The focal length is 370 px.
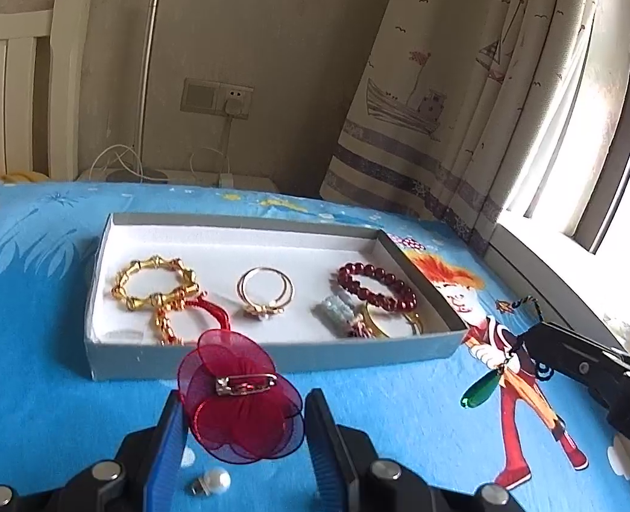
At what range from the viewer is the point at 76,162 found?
78.9 cm

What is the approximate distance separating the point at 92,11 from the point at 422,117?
0.78m

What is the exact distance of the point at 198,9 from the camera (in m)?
0.73

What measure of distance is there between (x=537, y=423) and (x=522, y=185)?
487 mm

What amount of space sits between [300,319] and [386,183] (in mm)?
516

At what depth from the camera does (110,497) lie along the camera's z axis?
5.7 centimetres

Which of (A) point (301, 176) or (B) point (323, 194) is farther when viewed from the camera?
(A) point (301, 176)

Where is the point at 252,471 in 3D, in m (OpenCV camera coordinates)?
(-0.030, 0.114, 0.172)

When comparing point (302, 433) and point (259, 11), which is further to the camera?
point (259, 11)

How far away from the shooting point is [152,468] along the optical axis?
68 mm

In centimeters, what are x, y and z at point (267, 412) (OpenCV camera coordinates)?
(-1.4, 4.9, 11.0)

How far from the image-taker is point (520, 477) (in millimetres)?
213

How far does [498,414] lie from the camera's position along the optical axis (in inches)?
10.44

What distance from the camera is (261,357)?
0.12m

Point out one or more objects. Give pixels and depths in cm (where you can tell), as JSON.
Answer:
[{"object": "blue cartoon bedsheet", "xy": [8, 407], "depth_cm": 14.4}, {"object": "red gauze flower brooch", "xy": [243, 407], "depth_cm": 10.7}, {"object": "loose white pearl earring", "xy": [213, 481], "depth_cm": 15.1}, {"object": "grey cardboard tray", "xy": [273, 359]}]

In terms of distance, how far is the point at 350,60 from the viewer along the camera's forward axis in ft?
2.97

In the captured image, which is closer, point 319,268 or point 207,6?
point 319,268

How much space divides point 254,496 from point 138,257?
8.77 inches
